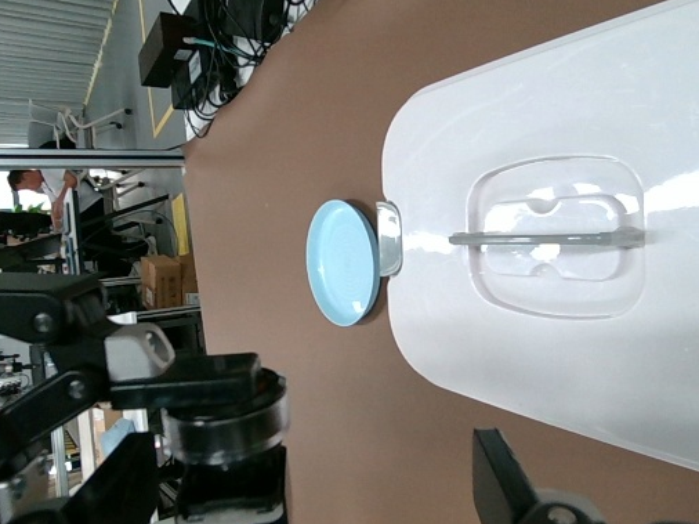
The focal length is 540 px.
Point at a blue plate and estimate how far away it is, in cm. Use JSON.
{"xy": [341, 242], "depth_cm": 76.8}
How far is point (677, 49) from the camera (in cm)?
25.7
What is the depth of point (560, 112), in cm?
31.3
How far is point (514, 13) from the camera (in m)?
0.513
